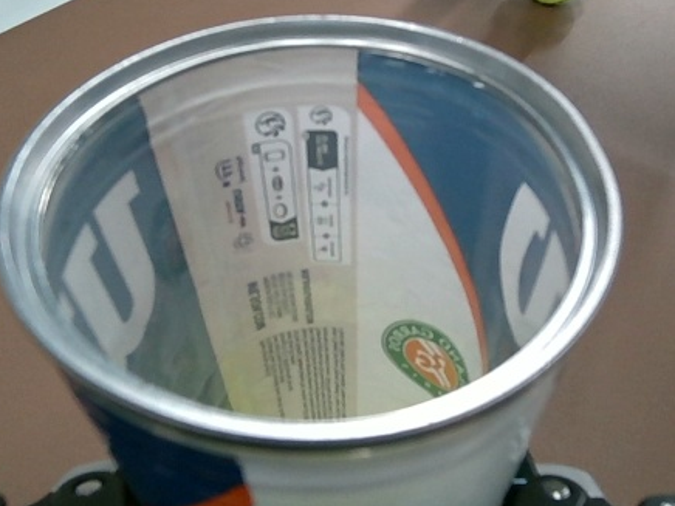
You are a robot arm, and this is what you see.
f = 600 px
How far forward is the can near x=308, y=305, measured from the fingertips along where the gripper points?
It's 0.01 metres.
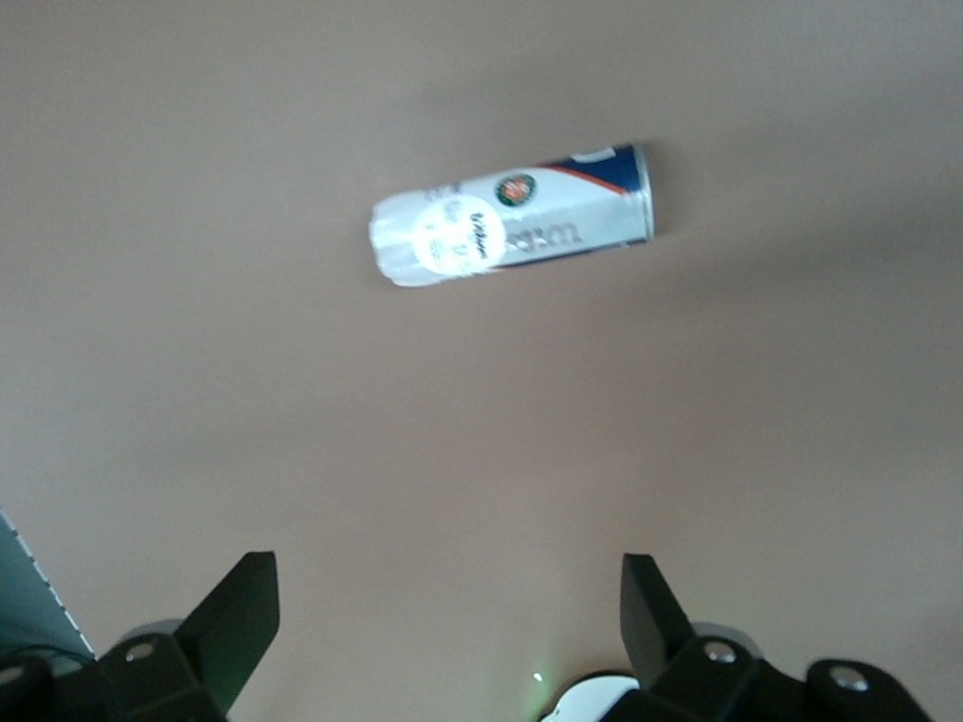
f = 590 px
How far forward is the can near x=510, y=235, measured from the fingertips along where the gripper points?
It's 0.28 metres.
